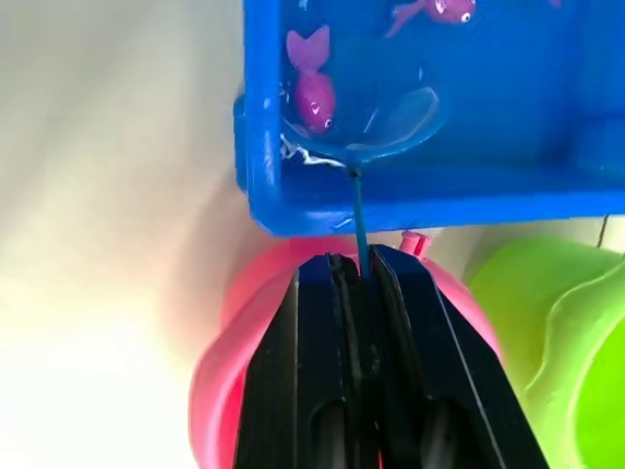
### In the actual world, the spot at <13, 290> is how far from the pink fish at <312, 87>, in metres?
0.160 metres.

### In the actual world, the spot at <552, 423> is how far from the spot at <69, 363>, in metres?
0.213 metres.

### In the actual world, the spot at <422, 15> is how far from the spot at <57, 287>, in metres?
0.205 metres.

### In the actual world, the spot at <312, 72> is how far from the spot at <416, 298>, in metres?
0.136 metres.

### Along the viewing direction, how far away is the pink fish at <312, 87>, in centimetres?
17.9 centimetres.

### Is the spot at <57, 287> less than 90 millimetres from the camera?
No.

